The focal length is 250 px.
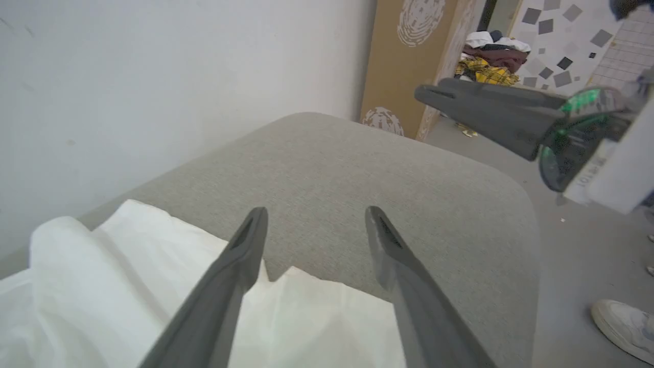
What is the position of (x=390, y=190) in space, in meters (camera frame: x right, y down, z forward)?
(0.091, -0.007, 0.353)

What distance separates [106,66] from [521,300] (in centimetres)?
65.8

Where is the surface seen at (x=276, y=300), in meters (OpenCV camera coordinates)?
(-0.044, 0.095, 0.225)

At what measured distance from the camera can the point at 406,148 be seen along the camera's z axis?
44.6 cm

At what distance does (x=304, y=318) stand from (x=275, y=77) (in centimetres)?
62.9

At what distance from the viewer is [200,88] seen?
1.740 ft

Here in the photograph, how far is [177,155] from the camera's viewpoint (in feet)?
1.79

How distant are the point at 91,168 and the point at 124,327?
36.8 centimetres

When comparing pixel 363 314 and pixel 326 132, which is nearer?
pixel 363 314

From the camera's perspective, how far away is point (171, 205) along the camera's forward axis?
1.133 feet

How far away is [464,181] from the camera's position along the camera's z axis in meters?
0.37

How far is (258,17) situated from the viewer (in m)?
0.57

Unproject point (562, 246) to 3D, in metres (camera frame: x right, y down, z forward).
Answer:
(0.863, 0.185, 0.867)

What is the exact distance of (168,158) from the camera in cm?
53.5

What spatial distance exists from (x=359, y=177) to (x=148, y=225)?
29.1 cm

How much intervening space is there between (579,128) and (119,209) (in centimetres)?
48.1

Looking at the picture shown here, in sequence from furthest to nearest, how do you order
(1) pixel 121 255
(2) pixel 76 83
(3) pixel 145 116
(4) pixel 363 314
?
(3) pixel 145 116, (2) pixel 76 83, (1) pixel 121 255, (4) pixel 363 314

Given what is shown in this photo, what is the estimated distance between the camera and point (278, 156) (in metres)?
0.43

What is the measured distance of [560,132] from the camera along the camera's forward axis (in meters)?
0.13

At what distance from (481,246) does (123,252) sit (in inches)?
15.99

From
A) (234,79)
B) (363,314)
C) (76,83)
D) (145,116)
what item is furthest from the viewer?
(234,79)

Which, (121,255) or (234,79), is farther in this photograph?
(234,79)
